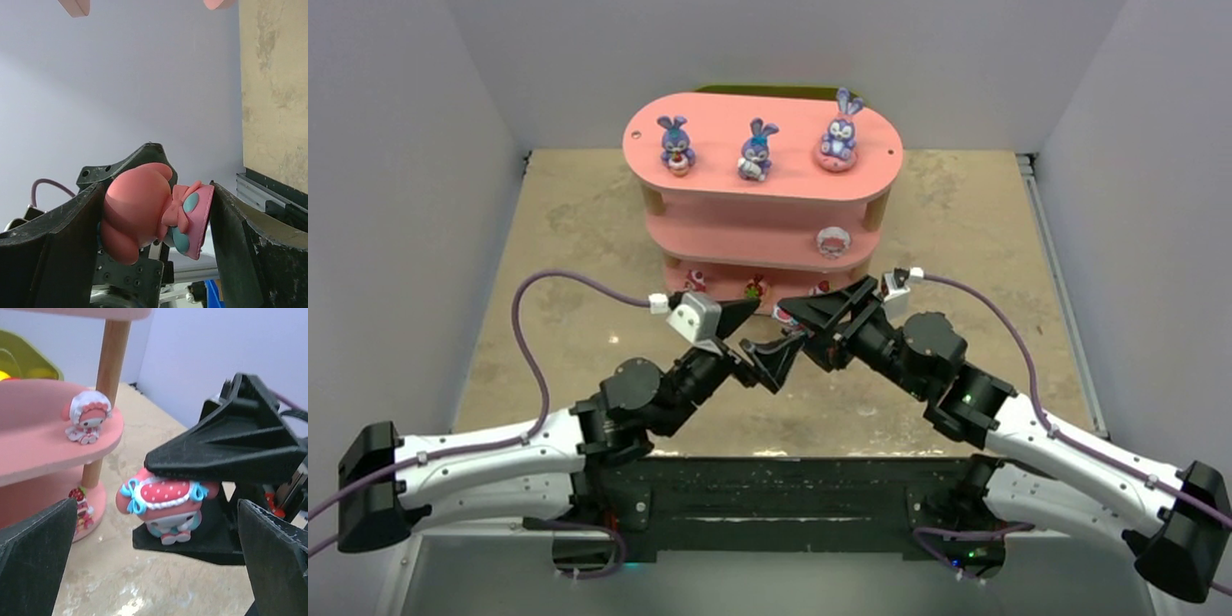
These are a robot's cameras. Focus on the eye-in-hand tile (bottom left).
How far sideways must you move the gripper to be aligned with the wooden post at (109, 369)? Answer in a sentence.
The lateral shift required before the jaws line up with the wooden post at (109, 369) is 7 centimetres left.
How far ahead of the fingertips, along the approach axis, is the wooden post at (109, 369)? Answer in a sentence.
Measured along the approach axis, the fingertips are short of the wooden post at (109, 369) by 25 centimetres.
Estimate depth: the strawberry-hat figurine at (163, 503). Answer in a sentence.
The z-distance from the camera to the strawberry-hat figurine at (163, 503) is 14 centimetres.
